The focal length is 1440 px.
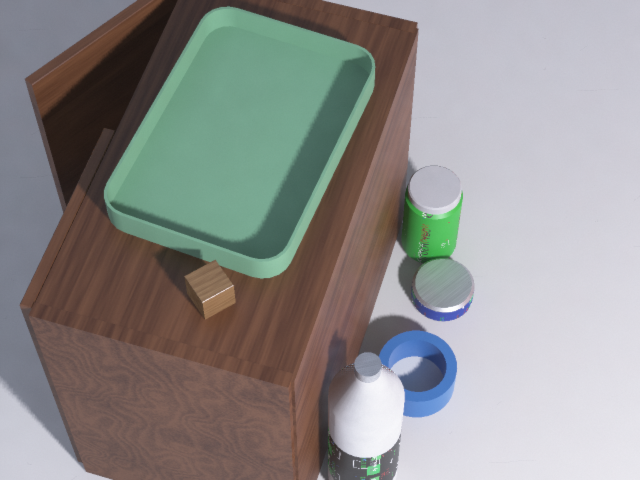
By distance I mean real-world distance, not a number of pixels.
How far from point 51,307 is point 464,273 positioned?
66.6 cm

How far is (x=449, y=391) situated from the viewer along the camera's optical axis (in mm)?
1873

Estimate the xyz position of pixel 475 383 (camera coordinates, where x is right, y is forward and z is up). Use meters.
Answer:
(0.207, 1.918, -0.191)

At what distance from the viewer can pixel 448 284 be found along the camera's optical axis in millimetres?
1958

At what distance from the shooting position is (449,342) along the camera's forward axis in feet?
6.400

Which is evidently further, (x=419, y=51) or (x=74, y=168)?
(x=419, y=51)

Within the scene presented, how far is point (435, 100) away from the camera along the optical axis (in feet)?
7.108

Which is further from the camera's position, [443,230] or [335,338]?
[443,230]

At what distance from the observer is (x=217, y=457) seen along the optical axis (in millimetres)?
1672

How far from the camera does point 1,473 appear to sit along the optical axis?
6.082 feet

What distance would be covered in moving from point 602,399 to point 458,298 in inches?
9.14

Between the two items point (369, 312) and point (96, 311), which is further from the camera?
point (369, 312)

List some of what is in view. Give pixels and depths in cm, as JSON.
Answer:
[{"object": "cube", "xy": [210, 289], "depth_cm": 147.2}, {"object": "can", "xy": [442, 289], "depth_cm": 195.4}]

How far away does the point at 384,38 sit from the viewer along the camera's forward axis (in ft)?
5.552

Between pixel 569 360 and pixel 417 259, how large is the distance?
25.1cm

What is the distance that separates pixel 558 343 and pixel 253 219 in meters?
0.580

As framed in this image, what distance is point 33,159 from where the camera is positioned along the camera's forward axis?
2.113 metres

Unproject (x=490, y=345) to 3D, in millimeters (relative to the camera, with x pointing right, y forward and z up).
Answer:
(231, 1948, -143)
